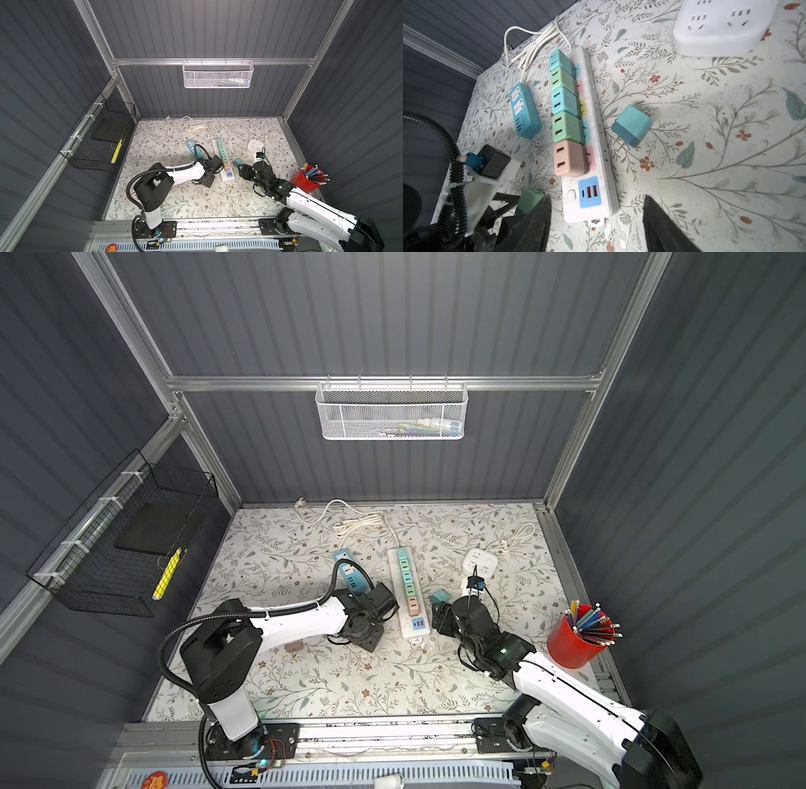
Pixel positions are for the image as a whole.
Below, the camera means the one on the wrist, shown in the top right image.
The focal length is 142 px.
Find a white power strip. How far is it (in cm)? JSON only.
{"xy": [598, 131], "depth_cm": 22.4}
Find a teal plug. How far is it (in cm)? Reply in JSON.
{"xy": [631, 125], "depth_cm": 19.7}
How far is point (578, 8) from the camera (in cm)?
41.0
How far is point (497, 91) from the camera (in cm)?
52.4
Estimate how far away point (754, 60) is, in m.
0.171
